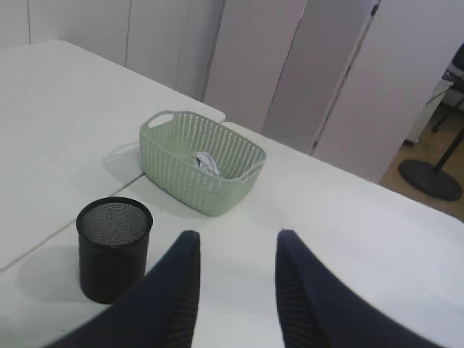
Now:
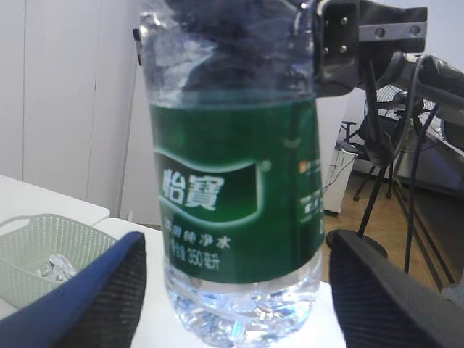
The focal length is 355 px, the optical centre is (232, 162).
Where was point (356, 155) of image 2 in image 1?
[451, 84]
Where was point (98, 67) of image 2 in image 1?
out of view
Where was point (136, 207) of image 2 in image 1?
hidden
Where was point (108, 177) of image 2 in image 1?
[194, 78]
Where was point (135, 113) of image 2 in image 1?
[227, 12]
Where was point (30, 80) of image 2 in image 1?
out of view
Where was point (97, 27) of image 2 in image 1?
out of view
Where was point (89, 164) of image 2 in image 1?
[180, 63]
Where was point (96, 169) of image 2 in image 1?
[185, 69]
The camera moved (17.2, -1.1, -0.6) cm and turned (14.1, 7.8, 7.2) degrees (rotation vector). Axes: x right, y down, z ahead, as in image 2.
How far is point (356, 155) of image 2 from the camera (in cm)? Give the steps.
In image 1: (451, 84)
Lens distortion: small
Without the rotation = (451, 84) rotated by (-14.1, -7.8, -7.2) degrees = (379, 153)
Parallax in x = 379 - 356 = 23 px
Pixels from centre = 379 - 232 = 147 px
Depth = (focal length × move right - pixels from centre × move ahead) / parallax = (355 × 17.2 - 147 × (-0.6)) / 23 = (6106 - (-88.2)) / 23 = 6194.2 / 23 = 269.3 cm
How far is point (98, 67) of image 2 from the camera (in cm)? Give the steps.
In image 1: out of view, so can't triangulate
Estimated depth ≈ 158.9 cm
